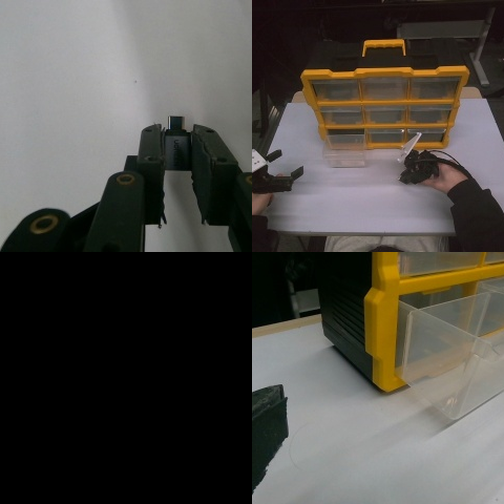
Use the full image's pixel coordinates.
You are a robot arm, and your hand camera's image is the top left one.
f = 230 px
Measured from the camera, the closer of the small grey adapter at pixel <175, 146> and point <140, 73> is the small grey adapter at pixel <175, 146>.
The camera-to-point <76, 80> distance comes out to fifteen centimetres.
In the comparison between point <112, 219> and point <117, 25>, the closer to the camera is point <112, 219>.
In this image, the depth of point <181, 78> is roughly thirteen centimetres.
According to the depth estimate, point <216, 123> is thirteen centimetres from the camera.
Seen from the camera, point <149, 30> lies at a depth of fourteen centimetres.
